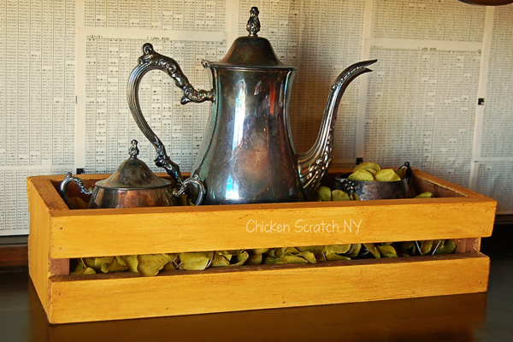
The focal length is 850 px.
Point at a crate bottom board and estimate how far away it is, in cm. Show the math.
Location: (262, 287)
Endpoints: (50, 301), (487, 270)
Size in pixels = √((487 − 50)² + (301 − 270)²) = 438 px
Physical size ≈ 50.7 cm
Distance = focal length × physical size ÷ size in pixels = 850 × 50.7 ÷ 438 = 98.4 cm
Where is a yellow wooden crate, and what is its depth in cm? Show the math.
Location: (250, 234)
Endpoints: (31, 262), (489, 234)
Size in pixels = √((489 − 31)² + (262 − 234)²) = 459 px
Physical size ≈ 52.8 cm
Distance = focal length × physical size ÷ size in pixels = 850 × 52.8 ÷ 459 = 97.8 cm
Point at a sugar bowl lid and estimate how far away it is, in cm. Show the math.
Location: (132, 174)
Endpoints: (96, 183), (168, 180)
Size in pixels = √((168 − 96)² + (183 − 180)²) = 72 px
Physical size ≈ 8.6 cm
Distance = focal length × physical size ÷ size in pixels = 850 × 8.6 ÷ 72 = 101.5 cm
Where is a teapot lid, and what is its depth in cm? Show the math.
Location: (251, 50)
Endpoints: (207, 62), (271, 45)
Size in pixels = √((271 − 207)² + (62 − 45)²) = 66 px
Physical size ≈ 8.1 cm
Distance = focal length × physical size ÷ size in pixels = 850 × 8.1 ÷ 66 = 104.3 cm
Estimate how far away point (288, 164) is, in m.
1.047
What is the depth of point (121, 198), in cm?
98.4
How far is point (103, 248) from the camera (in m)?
0.925
